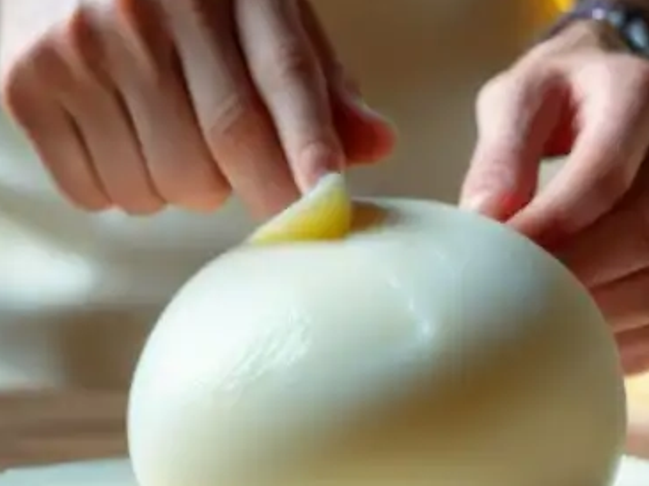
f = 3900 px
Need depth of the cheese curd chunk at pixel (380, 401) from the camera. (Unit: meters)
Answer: Depth: 1.244 m.
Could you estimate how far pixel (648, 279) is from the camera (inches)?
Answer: Pixel (648, 279) sits about 55.9 in away.
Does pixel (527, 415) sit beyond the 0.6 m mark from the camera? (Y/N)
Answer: Y.
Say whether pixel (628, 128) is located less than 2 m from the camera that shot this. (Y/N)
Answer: Y.
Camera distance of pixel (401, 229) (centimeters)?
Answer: It's roughly 130.2 cm from the lens.
